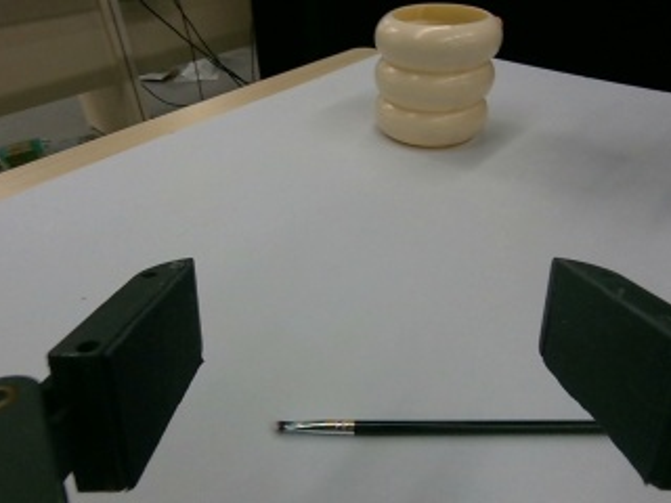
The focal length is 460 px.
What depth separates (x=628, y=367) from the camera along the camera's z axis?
77mm

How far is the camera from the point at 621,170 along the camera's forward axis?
369 mm

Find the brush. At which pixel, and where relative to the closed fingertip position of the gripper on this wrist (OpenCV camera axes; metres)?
[437, 426], offset (0.034, 0.068, 0.083)

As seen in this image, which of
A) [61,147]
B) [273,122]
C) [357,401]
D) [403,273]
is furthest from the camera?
[61,147]

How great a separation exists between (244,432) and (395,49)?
0.990ft

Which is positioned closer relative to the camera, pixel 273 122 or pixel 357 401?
pixel 357 401

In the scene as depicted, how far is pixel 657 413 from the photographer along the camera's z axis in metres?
0.071

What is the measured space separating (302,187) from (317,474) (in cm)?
22.3

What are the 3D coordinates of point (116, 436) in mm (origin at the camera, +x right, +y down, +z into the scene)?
(-30, 25, 62)

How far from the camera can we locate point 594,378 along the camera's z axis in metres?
0.084

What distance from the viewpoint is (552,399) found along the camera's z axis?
209 millimetres

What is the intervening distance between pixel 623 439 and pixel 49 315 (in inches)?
10.74

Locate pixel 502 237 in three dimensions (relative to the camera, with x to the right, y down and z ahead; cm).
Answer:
(11.1, -0.9, 30.3)

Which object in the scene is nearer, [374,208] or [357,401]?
[357,401]

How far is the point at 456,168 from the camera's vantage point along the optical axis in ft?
1.234

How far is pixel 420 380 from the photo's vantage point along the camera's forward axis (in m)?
0.218

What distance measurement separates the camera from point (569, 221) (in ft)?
1.041

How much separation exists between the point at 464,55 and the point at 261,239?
0.211 m
